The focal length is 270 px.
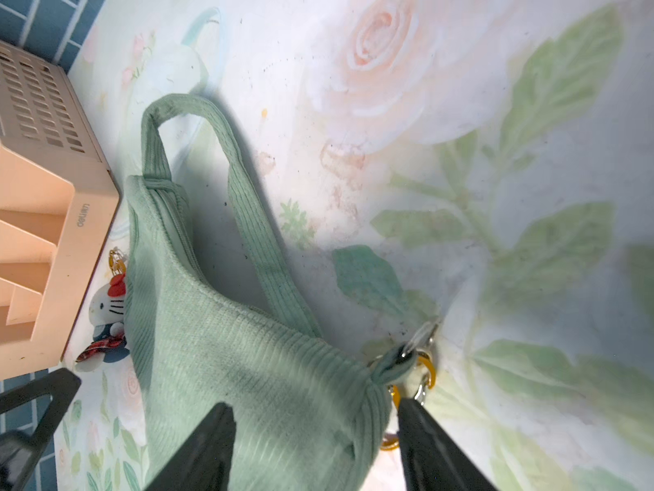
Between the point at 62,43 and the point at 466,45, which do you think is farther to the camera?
the point at 62,43

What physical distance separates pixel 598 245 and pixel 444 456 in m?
0.103

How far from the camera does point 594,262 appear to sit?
0.116 metres

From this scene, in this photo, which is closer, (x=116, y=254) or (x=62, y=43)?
(x=116, y=254)

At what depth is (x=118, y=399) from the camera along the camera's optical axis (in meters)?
0.314

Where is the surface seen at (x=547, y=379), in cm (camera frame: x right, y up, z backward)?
(9.2, -5.3, -12.1)

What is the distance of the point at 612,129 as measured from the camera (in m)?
0.115

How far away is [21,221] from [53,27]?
30.3 centimetres

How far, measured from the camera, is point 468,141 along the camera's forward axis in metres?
0.139

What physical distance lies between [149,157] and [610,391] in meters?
0.300

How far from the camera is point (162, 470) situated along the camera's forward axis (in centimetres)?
6.0

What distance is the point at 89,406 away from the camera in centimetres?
35.7

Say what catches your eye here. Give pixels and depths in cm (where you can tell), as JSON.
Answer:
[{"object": "red bow", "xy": [117, 286], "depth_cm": 26.6}, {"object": "metal clasp", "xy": [421, 394]}, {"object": "peach file rack", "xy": [23, 255], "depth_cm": 32.7}]

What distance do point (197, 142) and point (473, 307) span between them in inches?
9.66

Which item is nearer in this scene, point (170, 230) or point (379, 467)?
point (379, 467)

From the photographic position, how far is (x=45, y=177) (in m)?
0.290

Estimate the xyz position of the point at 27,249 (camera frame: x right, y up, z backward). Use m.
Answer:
(-0.386, -0.005, -0.328)

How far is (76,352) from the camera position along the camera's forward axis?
38.5 centimetres
